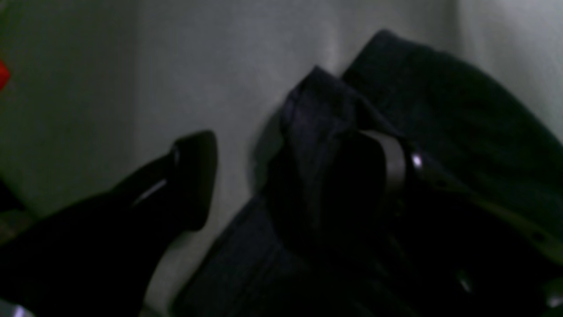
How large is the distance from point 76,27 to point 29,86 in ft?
0.139

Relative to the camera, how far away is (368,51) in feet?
0.426

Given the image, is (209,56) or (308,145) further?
(209,56)

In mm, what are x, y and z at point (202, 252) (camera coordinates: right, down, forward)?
(-41, 44, 116)

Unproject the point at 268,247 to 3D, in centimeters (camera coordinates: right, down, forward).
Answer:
(-0.8, 3.8, 10.6)

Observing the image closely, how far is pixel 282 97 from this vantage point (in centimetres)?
13.7

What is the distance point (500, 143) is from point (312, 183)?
9.4 cm

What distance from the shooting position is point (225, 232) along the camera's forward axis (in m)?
0.113

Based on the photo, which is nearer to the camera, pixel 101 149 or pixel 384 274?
pixel 384 274

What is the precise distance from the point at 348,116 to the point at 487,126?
69mm

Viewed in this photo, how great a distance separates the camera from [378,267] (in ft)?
0.332

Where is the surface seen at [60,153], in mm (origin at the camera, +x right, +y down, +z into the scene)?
(-122, -4, 128)

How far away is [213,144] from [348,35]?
0.104 meters

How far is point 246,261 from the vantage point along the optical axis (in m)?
0.105

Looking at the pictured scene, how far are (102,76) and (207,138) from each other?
0.288 ft

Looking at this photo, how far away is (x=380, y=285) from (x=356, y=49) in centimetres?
12.5

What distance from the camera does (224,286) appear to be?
0.340 ft

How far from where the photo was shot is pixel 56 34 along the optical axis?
0.135 m

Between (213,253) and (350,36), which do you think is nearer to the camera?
(213,253)

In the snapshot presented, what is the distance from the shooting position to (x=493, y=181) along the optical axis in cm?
11.2

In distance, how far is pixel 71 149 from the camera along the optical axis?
0.421 feet
